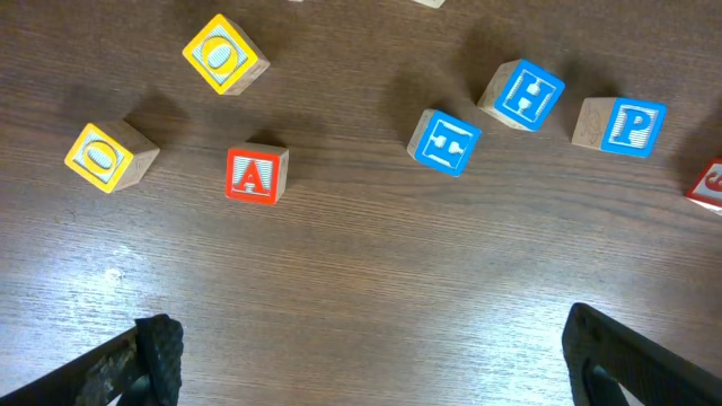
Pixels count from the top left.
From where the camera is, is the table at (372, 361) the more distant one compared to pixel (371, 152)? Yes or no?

yes

